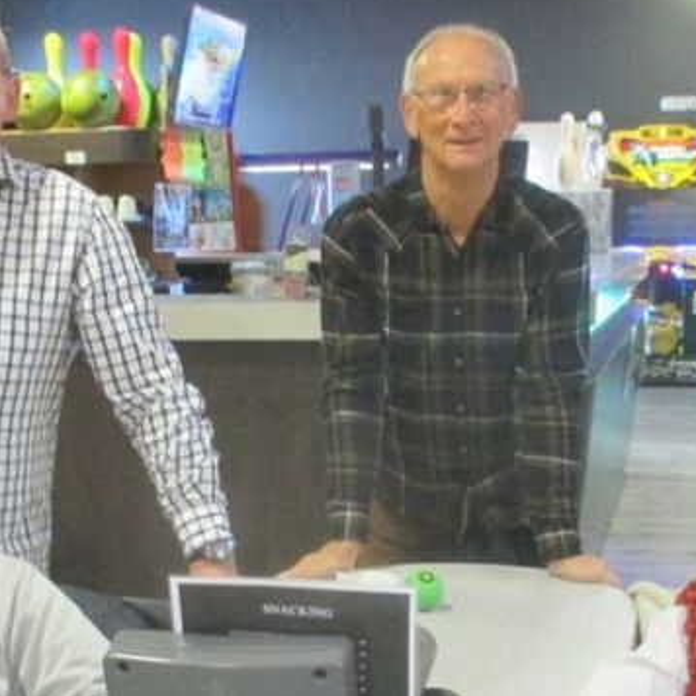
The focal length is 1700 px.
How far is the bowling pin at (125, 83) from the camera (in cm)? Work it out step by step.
Opposite edges: (123, 27), (130, 127)
Real size ≈ 39.8 cm
Size in the image = √((130 - 123)² + (127 - 27)²) = 100 px
Distance = focal length · real size / size in the image = 1700 · 39.8 / 100 = 676.6 cm
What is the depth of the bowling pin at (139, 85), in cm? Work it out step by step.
Opposite edges: (134, 31), (145, 128)
Real size ≈ 39.0 cm
Size in the image = √((145 - 134)² + (128 - 31)²) = 98 px
Distance = focal length · real size / size in the image = 1700 · 39.0 / 98 = 676.5 cm
